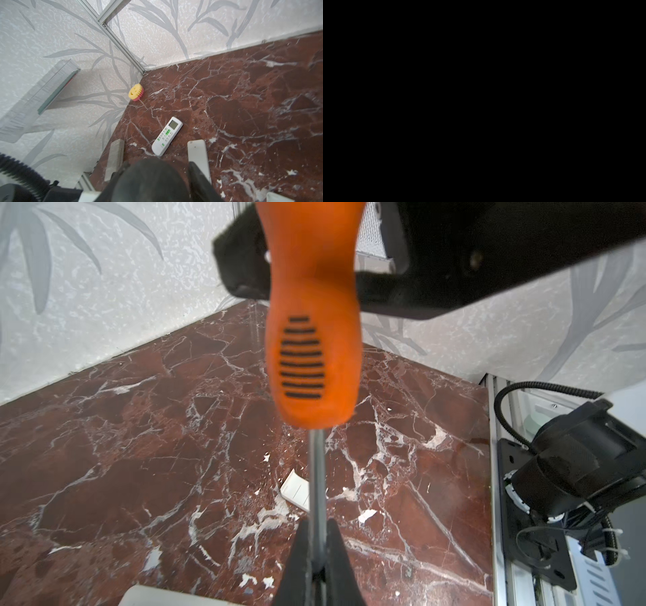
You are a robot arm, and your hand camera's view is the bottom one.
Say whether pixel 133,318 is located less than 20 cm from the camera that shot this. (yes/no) No.
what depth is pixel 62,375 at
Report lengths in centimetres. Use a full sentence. In this image, the depth of pixel 62,375 is roughly 42.9 cm.
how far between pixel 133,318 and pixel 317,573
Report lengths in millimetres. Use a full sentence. A straight line from pixel 133,318 to pixel 317,573 would be 641 mm long.
